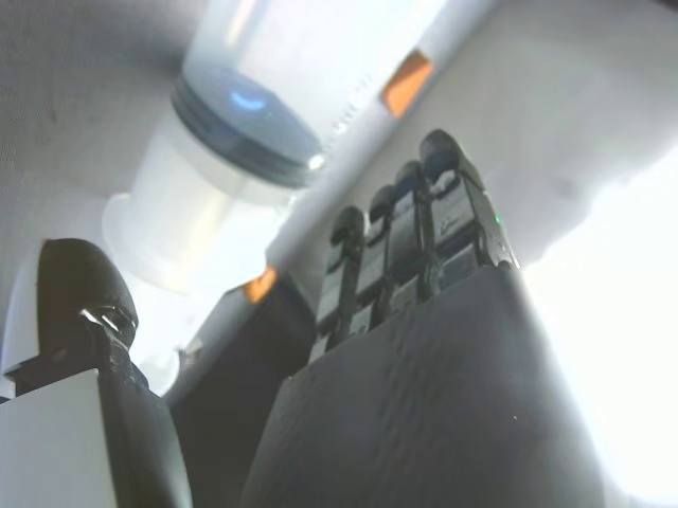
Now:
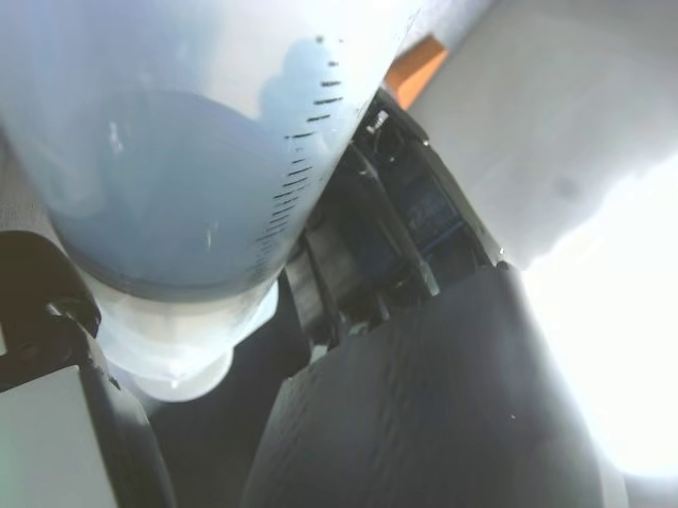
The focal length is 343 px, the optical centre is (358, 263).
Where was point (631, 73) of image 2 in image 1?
[607, 84]
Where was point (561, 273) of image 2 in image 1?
[555, 277]
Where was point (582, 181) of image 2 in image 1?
[568, 186]
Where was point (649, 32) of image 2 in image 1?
[621, 47]
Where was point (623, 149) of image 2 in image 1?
[605, 155]
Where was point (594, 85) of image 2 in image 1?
[574, 96]
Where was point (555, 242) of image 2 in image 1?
[547, 246]
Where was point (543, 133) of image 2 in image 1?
[529, 142]
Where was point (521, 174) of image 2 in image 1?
[510, 180]
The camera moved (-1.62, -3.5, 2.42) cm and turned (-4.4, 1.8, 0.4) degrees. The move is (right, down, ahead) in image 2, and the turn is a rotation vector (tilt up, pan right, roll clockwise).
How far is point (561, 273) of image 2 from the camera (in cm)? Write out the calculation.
Match in image 1: (555, 277)
Lens distortion: small
With the camera's turn undone = (555, 277) rotated by (4.4, -1.8, -0.4) degrees = (541, 249)
Disparity in y = 249 - 273 = -24 px
Pixels from centre = 249 - 263 = -14 px
Depth = (focal length * move down - pixels from centre * move ahead) / disparity = (343 * (-3.5) - (-14) * 2.42) / (-24) = (-1200.5 - (-33.88)) / (-24) = -1166.62 / (-24) = 48.6 cm
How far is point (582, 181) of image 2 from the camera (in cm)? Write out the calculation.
Match in image 1: (568, 186)
Lens distortion: small
With the camera's turn undone = (568, 186) rotated by (4.4, -1.8, -0.4) degrees = (557, 158)
Disparity in x = 557 - 582 = -25 px
Pixels from centre = 557 - 358 = 199 px
Depth = (focal length * move right - pixels from centre * move ahead) / disparity = (343 * (-1.62) - 199 * 2.42) / (-25) = (-555.66 - 481.58) / (-25) = -1037.24 / (-25) = 41.5 cm
